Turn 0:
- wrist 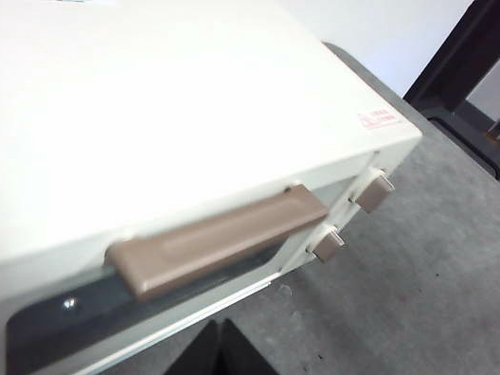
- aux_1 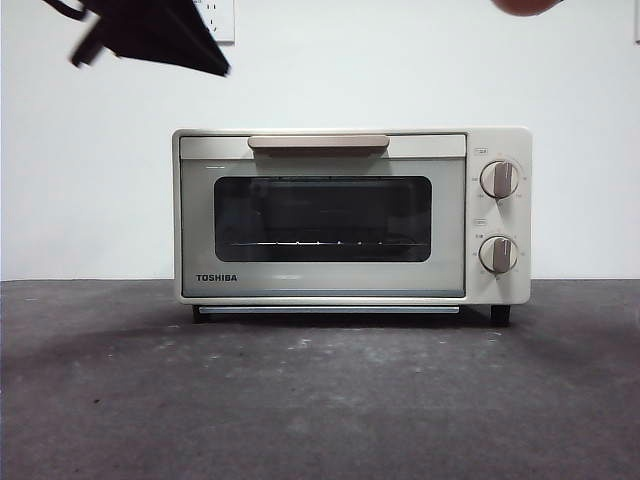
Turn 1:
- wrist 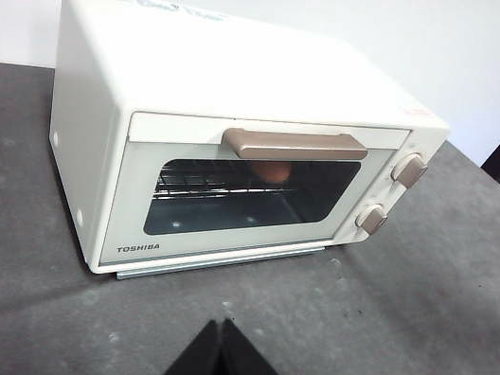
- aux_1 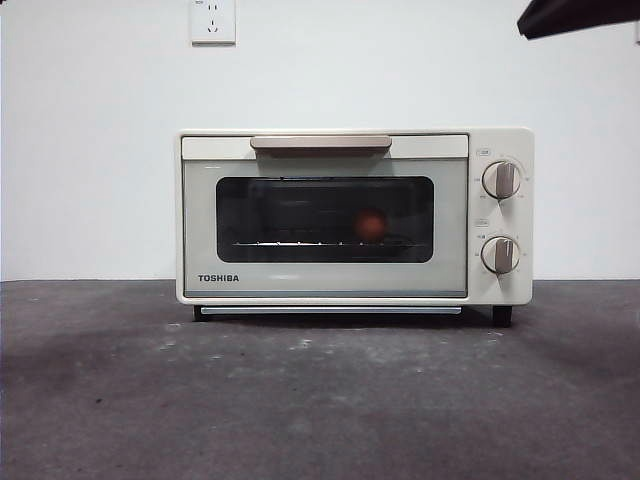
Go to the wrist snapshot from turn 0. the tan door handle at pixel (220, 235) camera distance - 21.6 centimeters
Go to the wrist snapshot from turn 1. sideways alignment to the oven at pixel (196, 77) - left 2.1 centimeters
